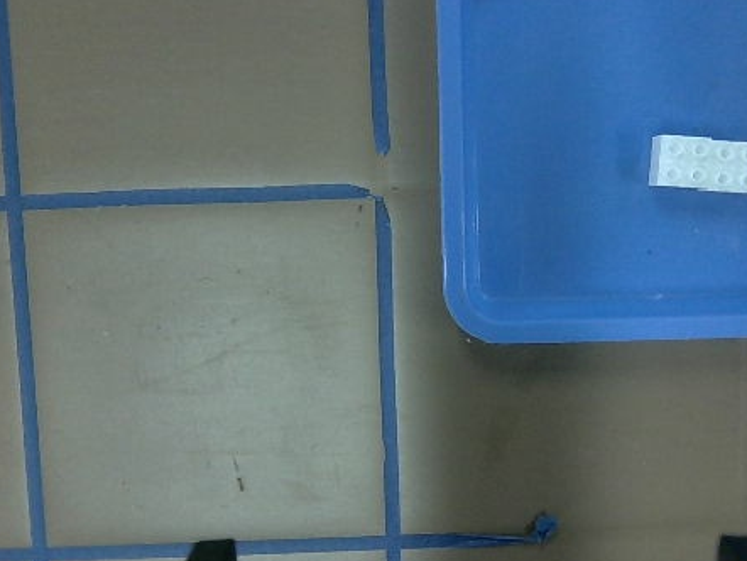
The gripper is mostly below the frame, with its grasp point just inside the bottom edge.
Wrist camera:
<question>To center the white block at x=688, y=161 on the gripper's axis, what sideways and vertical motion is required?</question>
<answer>15.4 cm right / 8.4 cm up.</answer>
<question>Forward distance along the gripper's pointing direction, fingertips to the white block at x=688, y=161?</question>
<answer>About 34.5 cm.</answer>
